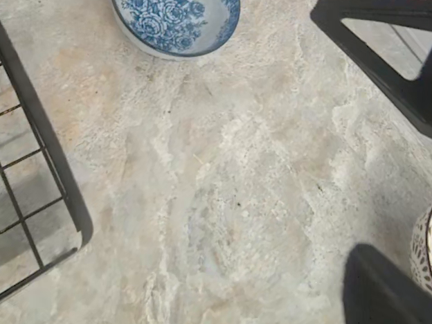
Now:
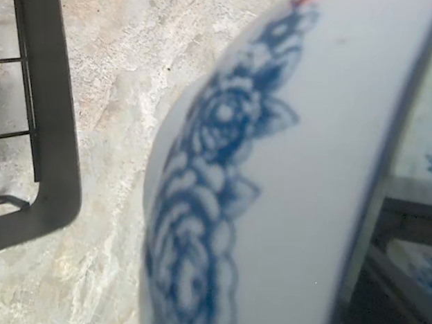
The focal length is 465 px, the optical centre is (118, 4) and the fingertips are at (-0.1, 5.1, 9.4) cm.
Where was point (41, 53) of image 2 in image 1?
[43, 138]
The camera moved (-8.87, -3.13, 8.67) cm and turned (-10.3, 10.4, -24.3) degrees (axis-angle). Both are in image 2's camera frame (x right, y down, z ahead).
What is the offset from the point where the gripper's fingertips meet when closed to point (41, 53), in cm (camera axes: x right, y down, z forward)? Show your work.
Same point in image 1: (43, 138)
Lens distortion: small
With the camera's turn undone = (43, 138) rotated by (10.3, -10.4, 24.3) degrees = (-75, -3)
Disparity in x = -75 - 41 = -116 px
Pixels from centre = -75 - 118 = -193 px
Depth = (focal length * move right - pixels from centre * move ahead) / disparity = (465 * (-8.87) - (-193) * 8.67) / (-116) = (-4124.55 - (-1673.31)) / (-116) = -2451.24 / (-116) = 21.1 cm
Right of the camera = (x - centre x) * depth / focal length = (41 - 118) * 21.1 / 465 = -3.5 cm
Down from the camera = (y - centre y) * depth / focal length = (53 - 4) * 21.1 / 465 = 2.2 cm
Offset = (right, down, depth) - fingertips = (-3.5, 2.2, 21.1) - (-0.1, 5.1, 9.4) = (-3.4, -2.9, 11.7) cm
Would closing now pinch that exact spot? no
